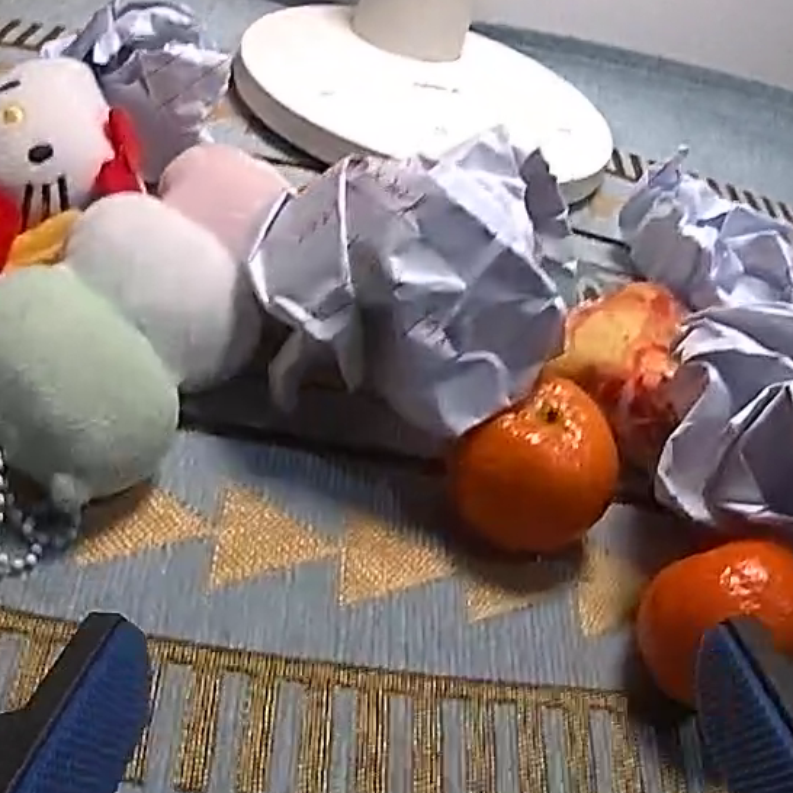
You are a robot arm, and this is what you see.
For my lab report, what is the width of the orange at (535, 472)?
38 mm

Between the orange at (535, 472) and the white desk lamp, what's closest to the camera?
the orange

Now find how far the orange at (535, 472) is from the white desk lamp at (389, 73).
217 mm

